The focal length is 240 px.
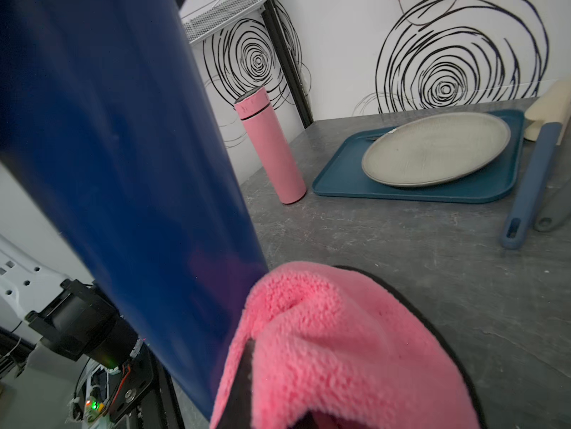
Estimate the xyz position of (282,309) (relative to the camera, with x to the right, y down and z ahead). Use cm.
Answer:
(-0.1, 3.1, 8.5)

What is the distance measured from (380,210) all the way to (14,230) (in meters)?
0.760

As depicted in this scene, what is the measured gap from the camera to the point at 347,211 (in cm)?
43.3

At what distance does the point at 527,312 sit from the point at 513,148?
240 mm

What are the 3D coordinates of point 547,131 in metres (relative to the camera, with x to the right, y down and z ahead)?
(0.325, -0.096, 0.327)

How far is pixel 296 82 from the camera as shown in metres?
0.833

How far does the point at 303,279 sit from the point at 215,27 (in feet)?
2.408

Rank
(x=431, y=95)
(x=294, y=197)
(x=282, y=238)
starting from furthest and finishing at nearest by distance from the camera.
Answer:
(x=431, y=95) → (x=294, y=197) → (x=282, y=238)

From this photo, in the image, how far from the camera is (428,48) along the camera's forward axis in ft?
1.807

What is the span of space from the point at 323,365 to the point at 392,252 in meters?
0.302

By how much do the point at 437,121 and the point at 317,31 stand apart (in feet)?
1.465

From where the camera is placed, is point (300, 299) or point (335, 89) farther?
point (335, 89)

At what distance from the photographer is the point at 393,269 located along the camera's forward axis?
1.033 ft

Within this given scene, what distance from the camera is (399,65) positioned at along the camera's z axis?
0.610 m

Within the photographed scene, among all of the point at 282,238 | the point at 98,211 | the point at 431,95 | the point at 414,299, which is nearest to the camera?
the point at 98,211

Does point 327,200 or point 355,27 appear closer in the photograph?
point 327,200

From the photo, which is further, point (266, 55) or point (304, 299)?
point (266, 55)

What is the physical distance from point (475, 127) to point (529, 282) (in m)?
0.270

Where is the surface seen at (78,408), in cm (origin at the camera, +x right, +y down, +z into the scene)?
(-32.5, 28.4, 35.0)

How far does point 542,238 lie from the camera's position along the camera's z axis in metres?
0.273

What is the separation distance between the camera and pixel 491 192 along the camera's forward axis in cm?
33.2

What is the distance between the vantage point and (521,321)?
0.755ft

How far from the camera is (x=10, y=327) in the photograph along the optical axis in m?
0.509
